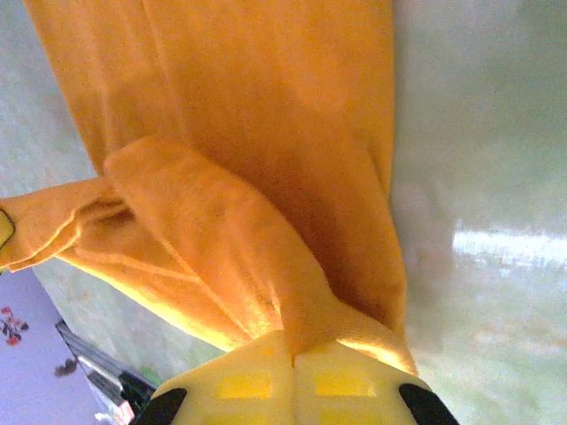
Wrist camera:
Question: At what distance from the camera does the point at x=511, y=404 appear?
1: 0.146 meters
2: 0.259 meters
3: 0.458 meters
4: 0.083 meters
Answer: 1

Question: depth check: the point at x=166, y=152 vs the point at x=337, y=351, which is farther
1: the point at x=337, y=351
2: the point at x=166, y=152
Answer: 2

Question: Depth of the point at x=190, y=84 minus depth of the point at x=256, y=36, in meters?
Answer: 0.026 meters

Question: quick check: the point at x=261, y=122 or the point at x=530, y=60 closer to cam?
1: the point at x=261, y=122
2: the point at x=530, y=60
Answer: 2

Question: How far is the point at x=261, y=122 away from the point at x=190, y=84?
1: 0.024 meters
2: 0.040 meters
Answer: 2

